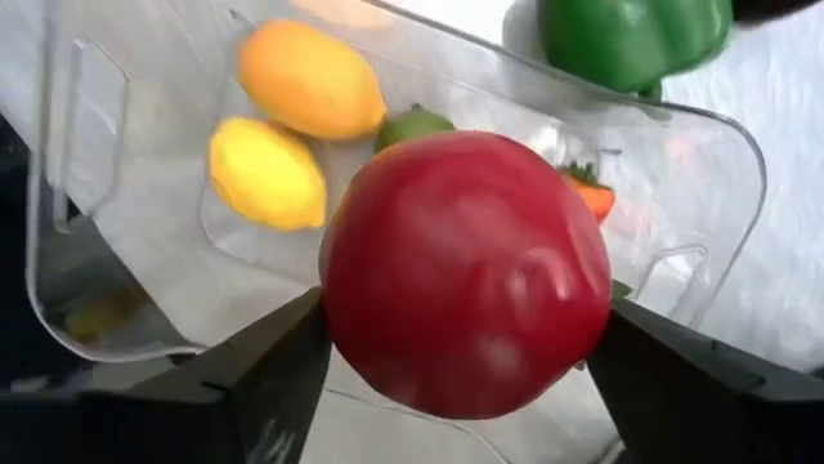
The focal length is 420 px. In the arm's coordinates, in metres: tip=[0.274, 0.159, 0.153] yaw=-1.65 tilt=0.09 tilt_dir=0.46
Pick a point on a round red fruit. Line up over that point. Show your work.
Round red fruit: pixel (466, 270)
Where the gripper would land: (455, 306)
Gap right in the image: about 0.000 m
Gap up in the image: about 0.022 m
Image right, in the arm's axes = (cos(yaw), sin(yaw)) = (cos(-1.65), sin(-1.65)) = (-0.079, -0.997)
Image up, in the arm's axes = (-sin(yaw), cos(yaw)) = (0.997, -0.079)
Move = gap right * image right + gap up * image up = 0.000 * (-0.079, -0.997) + 0.022 * (0.997, -0.079) = (0.022, -0.002) m
Goal = tip + move = (0.274, 0.159) + (0.022, -0.002) = (0.296, 0.157) m
Distance to move = sqrt(0.022^2 + (-0.002)^2) = 0.022 m
Lined up before the move (within 0.02 m)? 0.022 >= 0.02, so no
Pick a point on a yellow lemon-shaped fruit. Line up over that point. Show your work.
Yellow lemon-shaped fruit: pixel (268, 173)
Where the gripper would land: (455, 306)
Gap right in the image: about -0.090 m
Gap up in the image: about 0.021 m
Image right, in the arm's axes = (cos(yaw), sin(yaw)) = (cos(-1.65), sin(-1.65)) = (-0.079, -0.997)
Image up, in the arm's axes = (-sin(yaw), cos(yaw)) = (0.997, -0.079)
Move = gap right * image right + gap up * image up = -0.090 * (-0.079, -0.997) + 0.021 * (0.997, -0.079) = (0.028, 0.088) m
Goal = tip + move = (0.274, 0.159) + (0.028, 0.088) = (0.302, 0.247) m
Distance to move = sqrt(0.028^2 + 0.088^2) = 0.092 m
Lined up before the move (within 0.02 m)? 0.092 >= 0.02, so no
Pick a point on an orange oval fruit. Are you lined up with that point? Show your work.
Orange oval fruit: pixel (309, 79)
Where the gripper would land: (455, 306)
Gap right in the image: about -0.064 m
Gap up in the image: about 0.065 m
Image right, in the arm's axes = (cos(yaw), sin(yaw)) = (cos(-1.65), sin(-1.65)) = (-0.079, -0.997)
Image up, in the arm's axes = (-sin(yaw), cos(yaw)) = (0.997, -0.079)
Move = gap right * image right + gap up * image up = -0.064 * (-0.079, -0.997) + 0.065 * (0.997, -0.079) = (0.070, 0.059) m
Goal = tip + move = (0.274, 0.159) + (0.070, 0.059) = (0.344, 0.218) m
Distance to move = sqrt(0.070^2 + 0.059^2) = 0.092 m
Lined up (within 0.02 m)? 0.092 >= 0.02, so no
